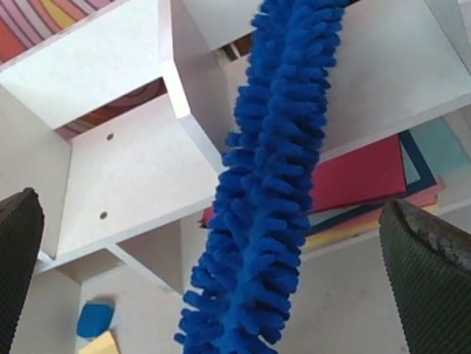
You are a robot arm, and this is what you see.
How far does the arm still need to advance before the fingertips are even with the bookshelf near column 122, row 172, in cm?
21.9 cm
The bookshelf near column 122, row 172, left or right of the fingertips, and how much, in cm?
8.7 cm left
